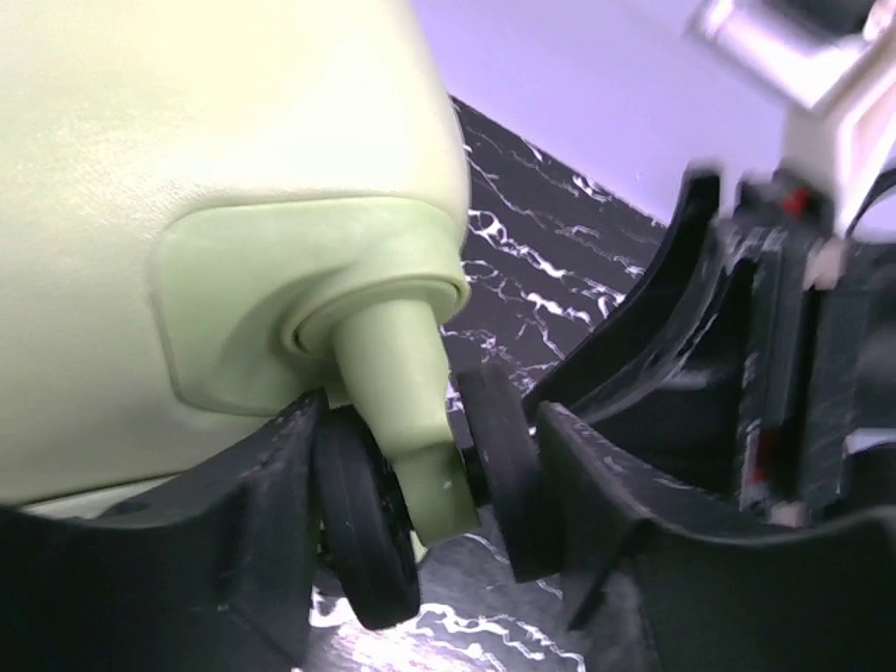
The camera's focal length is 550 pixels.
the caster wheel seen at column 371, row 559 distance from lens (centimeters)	10
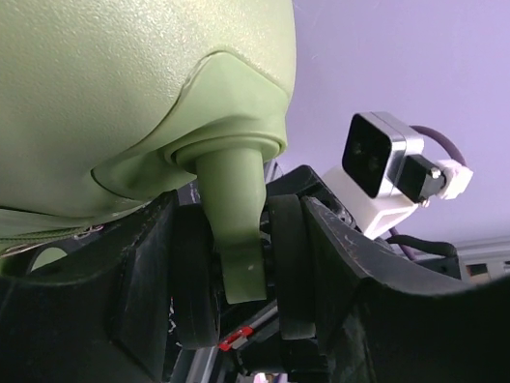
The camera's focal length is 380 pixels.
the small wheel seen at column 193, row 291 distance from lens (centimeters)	12
